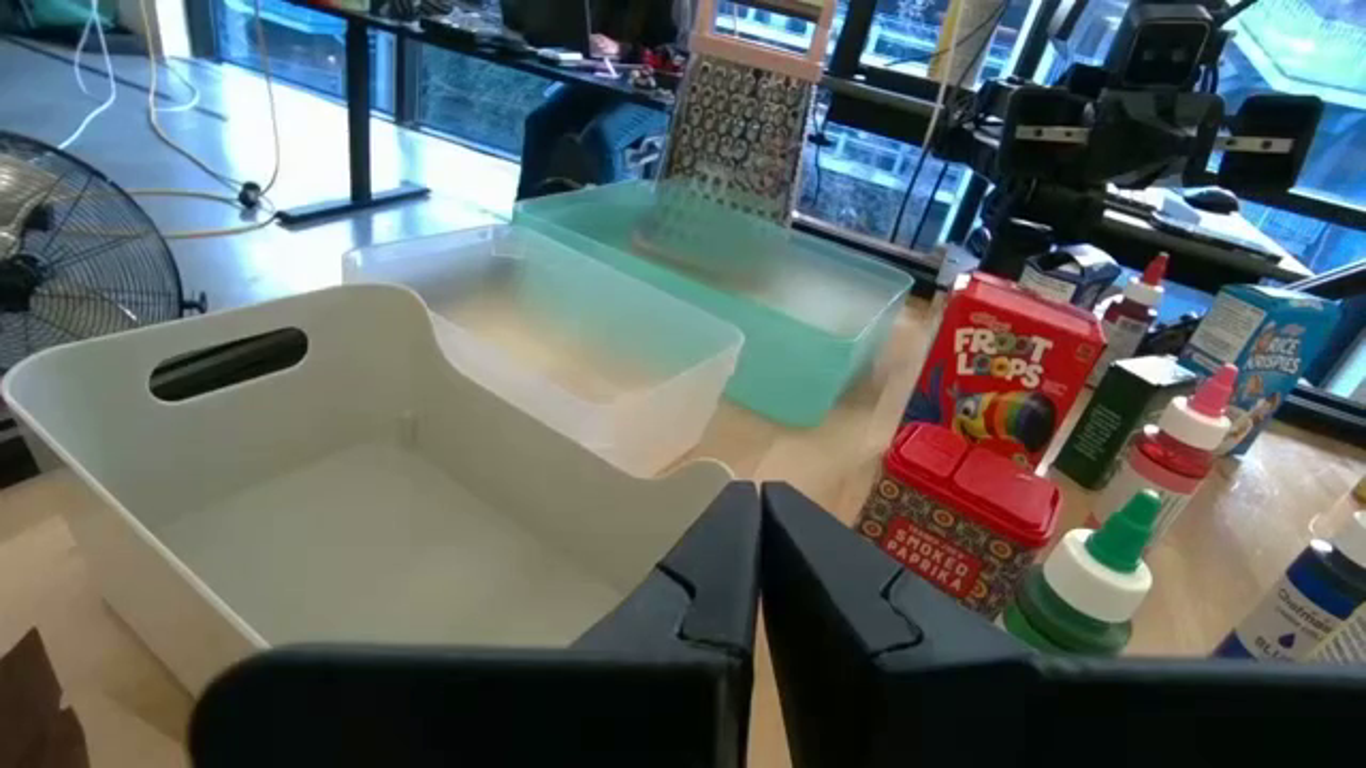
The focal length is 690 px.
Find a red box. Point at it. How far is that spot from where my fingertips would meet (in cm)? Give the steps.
Where the fingertips would meet: at (753, 512), depth: about 11.0 cm
Red box: at (1017, 344), depth: about 33.6 cm
Forward = object depth - fingertip depth = 33.6 - 11.0 = 22.6 cm
Right of the fingertips: about 15.0 cm
Down from the fingertips: about -4.2 cm
Total distance = sqrt(forward^2 + right^2 + down^2) = sqrt(22.6^2 + 15.0^2 + (-4.2)^2) = 27.4 cm
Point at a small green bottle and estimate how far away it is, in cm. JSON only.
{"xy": [1078, 596], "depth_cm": 21.1}
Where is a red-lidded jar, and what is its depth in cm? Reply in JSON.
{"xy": [961, 510], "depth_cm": 25.7}
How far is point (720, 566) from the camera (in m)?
0.075
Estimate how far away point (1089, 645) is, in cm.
21.1
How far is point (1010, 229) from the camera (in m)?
0.650
